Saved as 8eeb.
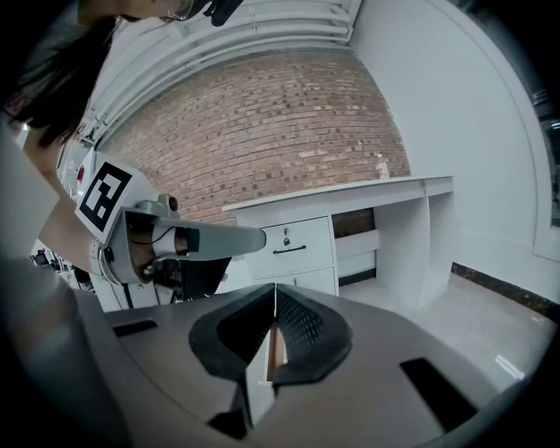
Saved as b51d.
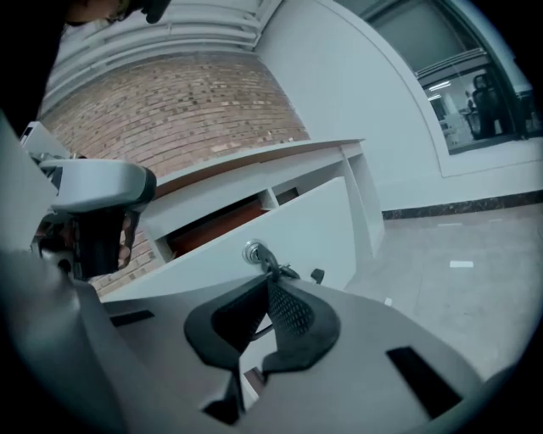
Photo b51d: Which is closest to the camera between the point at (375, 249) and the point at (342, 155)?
The point at (342, 155)
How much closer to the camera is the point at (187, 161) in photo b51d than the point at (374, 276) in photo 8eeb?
22.2 centimetres
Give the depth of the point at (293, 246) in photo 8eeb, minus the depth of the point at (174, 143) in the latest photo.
-21.9 centimetres
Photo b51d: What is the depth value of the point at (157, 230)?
Around 22.1 centimetres
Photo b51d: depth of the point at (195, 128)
Around 74.0 centimetres
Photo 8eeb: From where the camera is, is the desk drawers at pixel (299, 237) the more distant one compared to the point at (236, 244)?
Yes
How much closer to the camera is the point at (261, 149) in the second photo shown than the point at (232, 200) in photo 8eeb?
71.8 centimetres
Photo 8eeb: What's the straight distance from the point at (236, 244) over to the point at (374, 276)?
Around 127.0 centimetres
